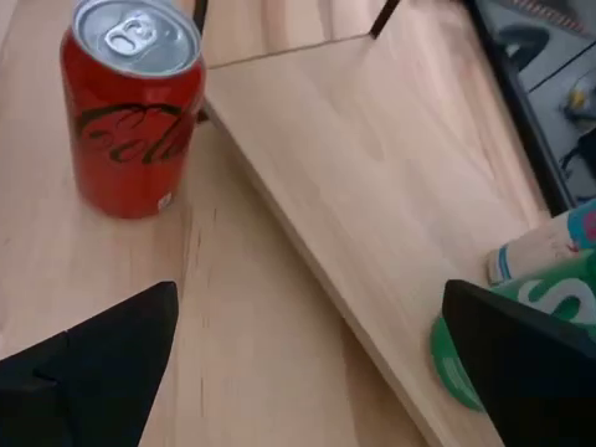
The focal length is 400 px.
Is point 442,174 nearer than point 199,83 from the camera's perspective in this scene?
No

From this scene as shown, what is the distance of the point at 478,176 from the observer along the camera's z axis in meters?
0.352

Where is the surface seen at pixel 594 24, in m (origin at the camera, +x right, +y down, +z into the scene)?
(2.178, -1.469, 3.060)

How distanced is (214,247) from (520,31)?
524mm

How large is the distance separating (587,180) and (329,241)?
222.5 cm

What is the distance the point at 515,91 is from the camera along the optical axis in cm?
50.2

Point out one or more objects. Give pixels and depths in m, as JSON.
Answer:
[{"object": "red cola can", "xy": [133, 104], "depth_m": 0.173}, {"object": "shelf", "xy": [380, 200], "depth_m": 0.294}]

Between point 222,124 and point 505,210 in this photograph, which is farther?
point 505,210

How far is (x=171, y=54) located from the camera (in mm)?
175

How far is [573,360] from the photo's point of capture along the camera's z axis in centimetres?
6.8

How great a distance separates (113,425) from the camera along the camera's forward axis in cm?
7.2

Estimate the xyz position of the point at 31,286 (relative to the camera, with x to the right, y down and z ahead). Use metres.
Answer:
(-0.150, 0.035, 0.219)

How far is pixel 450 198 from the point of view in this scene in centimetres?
32.5

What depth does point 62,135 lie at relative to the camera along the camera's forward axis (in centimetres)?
26.6

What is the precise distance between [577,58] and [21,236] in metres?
3.284

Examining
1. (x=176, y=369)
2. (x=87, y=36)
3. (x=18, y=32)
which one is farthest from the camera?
(x=18, y=32)

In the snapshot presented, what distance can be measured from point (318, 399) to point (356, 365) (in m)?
0.037

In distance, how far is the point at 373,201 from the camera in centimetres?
29.0
